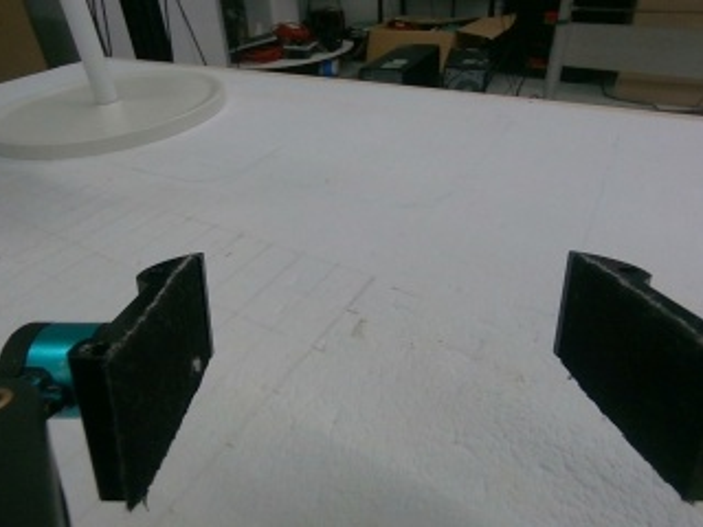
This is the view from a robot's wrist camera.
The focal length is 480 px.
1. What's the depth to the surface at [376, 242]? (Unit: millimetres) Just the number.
234
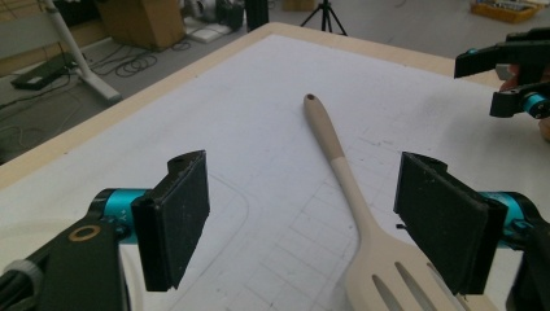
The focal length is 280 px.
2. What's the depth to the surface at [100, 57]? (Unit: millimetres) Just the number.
2017
